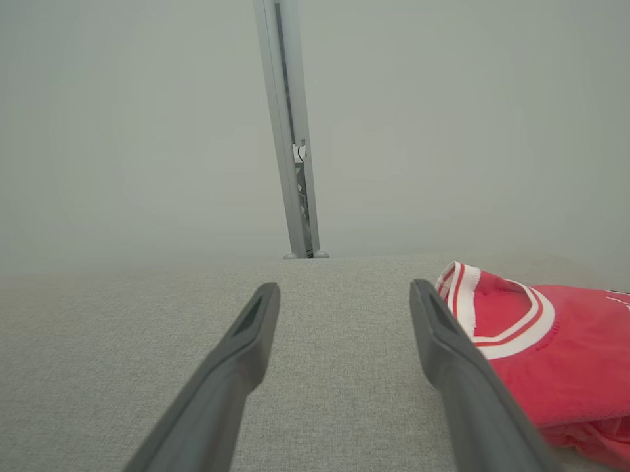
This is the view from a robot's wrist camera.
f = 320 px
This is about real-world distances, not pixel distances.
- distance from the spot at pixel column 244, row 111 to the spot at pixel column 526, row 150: 59 cm.
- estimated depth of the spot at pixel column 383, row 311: 34 cm.
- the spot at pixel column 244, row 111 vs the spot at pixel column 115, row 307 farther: The spot at pixel column 244, row 111.
